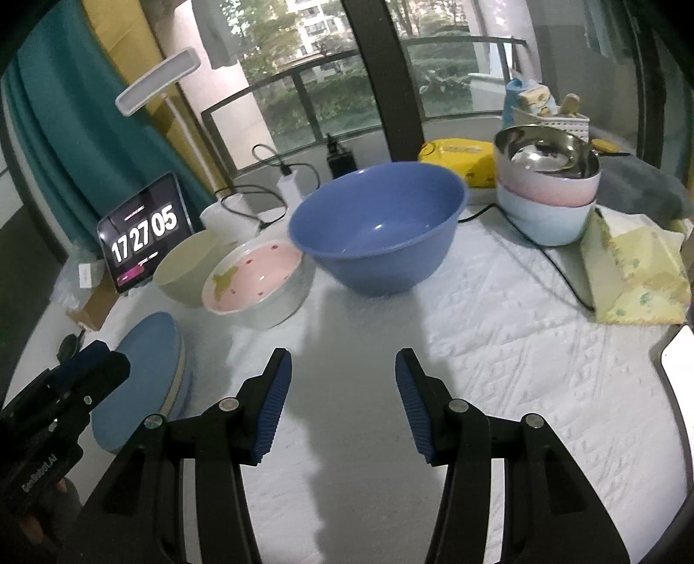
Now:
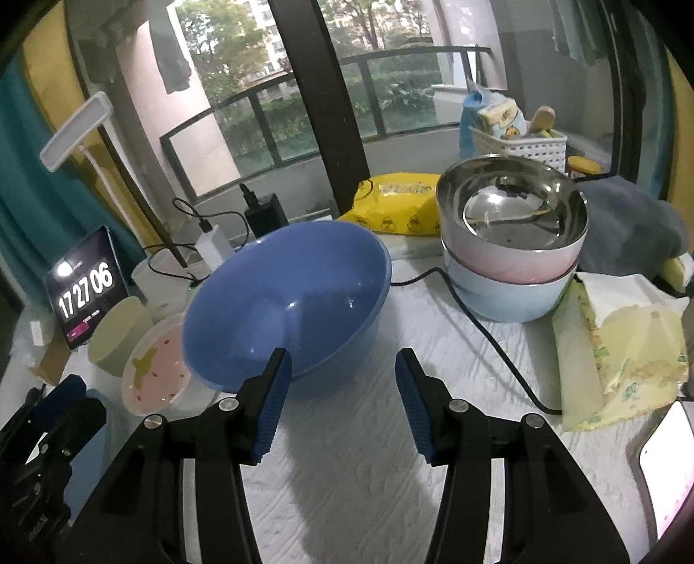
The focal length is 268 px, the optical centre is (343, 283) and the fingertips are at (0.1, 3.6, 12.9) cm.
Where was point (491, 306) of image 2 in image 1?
[534, 230]
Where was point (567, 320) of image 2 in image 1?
[590, 241]
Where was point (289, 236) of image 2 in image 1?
[376, 172]
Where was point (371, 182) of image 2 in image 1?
[433, 144]
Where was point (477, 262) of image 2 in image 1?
[524, 188]
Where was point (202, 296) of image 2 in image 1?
[298, 216]
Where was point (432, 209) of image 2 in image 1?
[485, 164]
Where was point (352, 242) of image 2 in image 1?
[431, 177]
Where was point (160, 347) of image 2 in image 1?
[242, 266]
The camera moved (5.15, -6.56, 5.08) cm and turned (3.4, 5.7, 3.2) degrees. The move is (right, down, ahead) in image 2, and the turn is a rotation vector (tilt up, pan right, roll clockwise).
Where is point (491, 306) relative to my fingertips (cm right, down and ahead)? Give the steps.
In image 1: (534, 230)
Lens distortion: too large to triangulate
Estimated depth ≈ 16.7 cm
Right of the camera ≈ 10.4 cm
Down from the camera ≈ 1.6 cm
Offset = (right, down, depth) − fingertips = (10.4, 1.6, 16.7) − (0.1, 3.6, 12.9) = (10.3, -2.0, 3.8) cm
Between the fingers? no
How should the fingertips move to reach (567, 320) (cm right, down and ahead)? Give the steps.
In image 1: (590, 241)
Lens distortion: too large to triangulate
Estimated depth ≈ 13.5 cm
Right of the camera ≈ 15.4 cm
Down from the camera ≈ 2.5 cm
Offset = (right, down, depth) − fingertips = (15.4, 2.5, 13.5) − (0.1, 3.6, 12.9) = (15.3, -1.1, 0.6) cm
Between the fingers? no
